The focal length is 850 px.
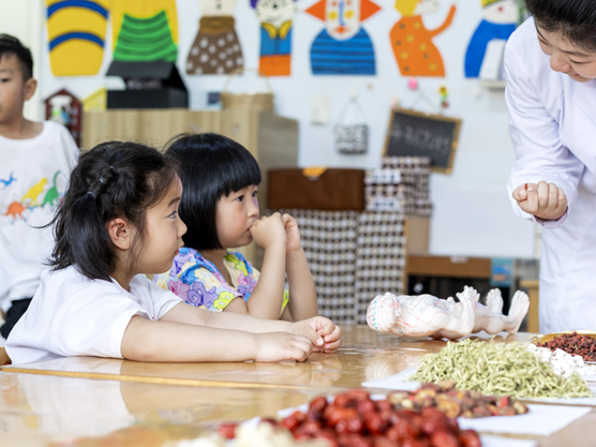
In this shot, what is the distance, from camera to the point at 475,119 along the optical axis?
3830 mm

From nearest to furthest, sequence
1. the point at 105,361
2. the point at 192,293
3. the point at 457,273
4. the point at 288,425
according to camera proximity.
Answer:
the point at 288,425
the point at 105,361
the point at 192,293
the point at 457,273

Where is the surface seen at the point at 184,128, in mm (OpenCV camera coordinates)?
(-502, -424, 3760)

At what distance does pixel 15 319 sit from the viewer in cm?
273

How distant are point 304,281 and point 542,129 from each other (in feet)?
2.19

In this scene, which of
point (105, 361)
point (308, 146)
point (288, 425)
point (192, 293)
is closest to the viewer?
point (288, 425)

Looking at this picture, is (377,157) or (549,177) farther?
(377,157)

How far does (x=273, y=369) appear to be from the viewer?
1279mm

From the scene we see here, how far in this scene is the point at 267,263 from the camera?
193cm

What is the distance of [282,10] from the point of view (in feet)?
13.4

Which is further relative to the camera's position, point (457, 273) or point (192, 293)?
point (457, 273)

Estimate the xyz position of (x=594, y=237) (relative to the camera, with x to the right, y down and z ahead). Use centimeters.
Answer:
(69, 3, 197)

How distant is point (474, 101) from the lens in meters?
3.83

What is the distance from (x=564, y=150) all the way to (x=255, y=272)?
2.76 feet

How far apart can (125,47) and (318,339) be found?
125 inches

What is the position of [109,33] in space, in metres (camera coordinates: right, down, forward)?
(-0.96, -0.97, 4.34)

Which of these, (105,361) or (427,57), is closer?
(105,361)

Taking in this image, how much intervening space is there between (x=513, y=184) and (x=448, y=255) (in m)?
1.65

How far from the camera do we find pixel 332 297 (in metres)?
3.67

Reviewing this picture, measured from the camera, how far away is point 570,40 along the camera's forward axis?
1503 mm

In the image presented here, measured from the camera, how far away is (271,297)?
187cm

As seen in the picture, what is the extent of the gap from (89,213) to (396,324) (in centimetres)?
60

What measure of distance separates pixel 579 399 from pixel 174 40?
139 inches
